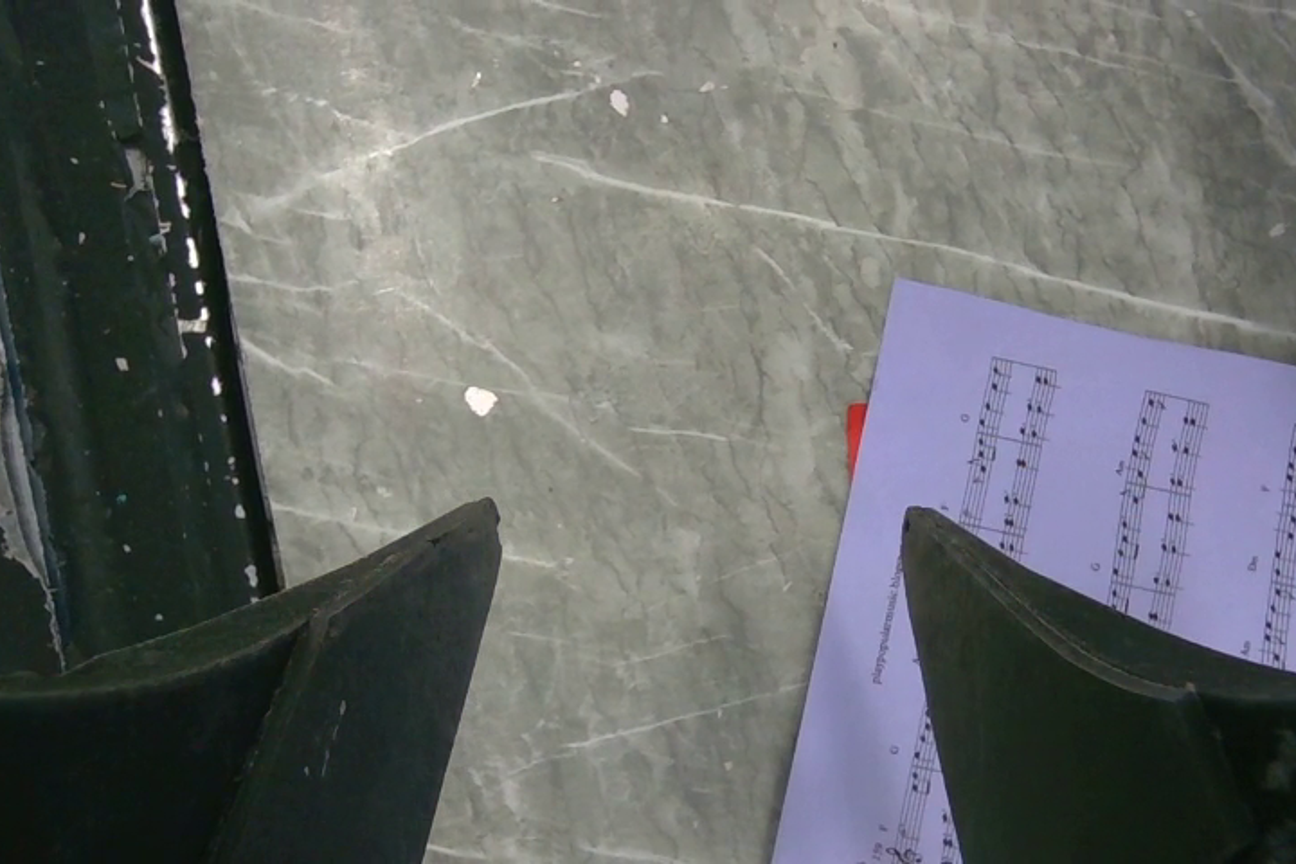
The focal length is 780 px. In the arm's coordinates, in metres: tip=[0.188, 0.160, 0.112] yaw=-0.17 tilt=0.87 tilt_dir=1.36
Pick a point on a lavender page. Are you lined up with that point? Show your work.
Lavender page: pixel (1192, 542)
Spot straight below the gripper: (694, 485)
Gap right in the picture ~ 0.164 m
Gap up in the picture ~ -0.019 m
Picture right, in the arm's axes = (cos(yaw), sin(yaw)) = (cos(-0.17), sin(-0.17)) = (0.986, -0.169)
Picture up, in the arm's axes = (-sin(yaw), cos(yaw)) = (0.169, 0.986)
Move = gap right * picture right + gap up * picture up = 0.164 * (0.986, -0.169) + (-0.019) * (0.169, 0.986) = (0.158, -0.046) m
Goal = tip + move = (0.188, 0.160) + (0.158, -0.046) = (0.346, 0.114) m
Distance to move = sqrt(0.158**2 + (-0.046)**2) = 0.165 m
Lined up (within 0.02 m)? 0.165 >= 0.02, so no
